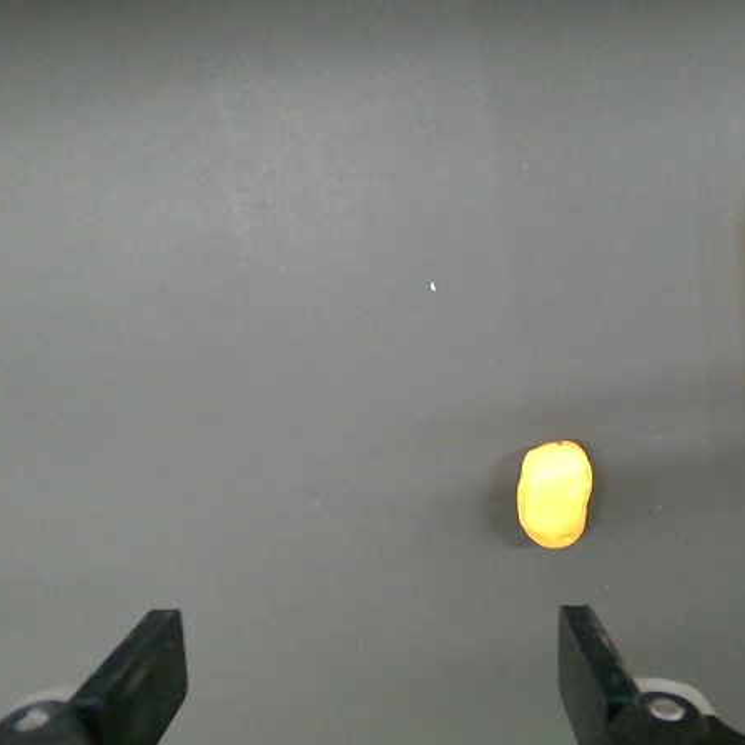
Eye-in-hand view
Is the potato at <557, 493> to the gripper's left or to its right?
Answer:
right
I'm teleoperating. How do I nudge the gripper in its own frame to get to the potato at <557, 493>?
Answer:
125 mm right, then 39 mm down, then 354 mm forward
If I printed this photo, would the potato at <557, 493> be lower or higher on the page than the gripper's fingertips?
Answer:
higher
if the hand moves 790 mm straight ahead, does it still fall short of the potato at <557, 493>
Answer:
no
